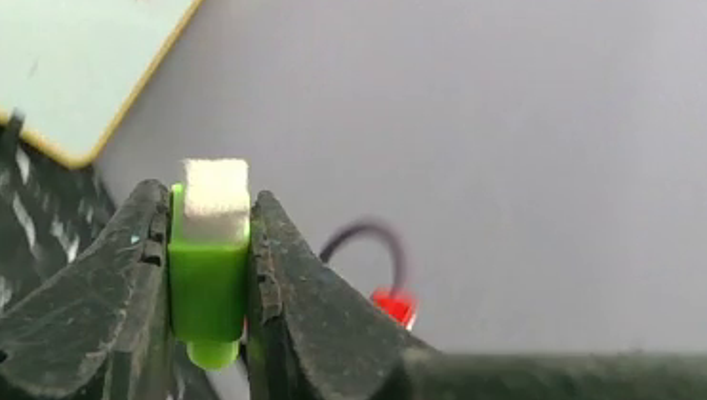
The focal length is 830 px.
The photo places the point at column 652, row 29 at a depth of 710 millimetres.
The straight-line distance between the point at column 427, row 35 and the point at column 591, row 0 is 142 millimetres.
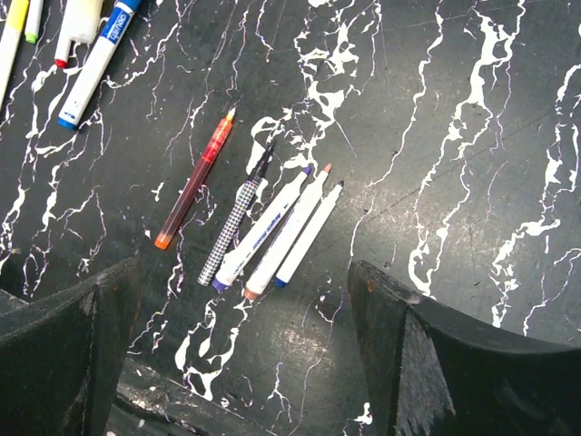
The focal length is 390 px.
The photo places the point at column 359, row 245 at a depth of 282 millimetres.
The straight-line distance between the point at column 352, row 202 and the point at column 359, row 245 is 31 millimetres.
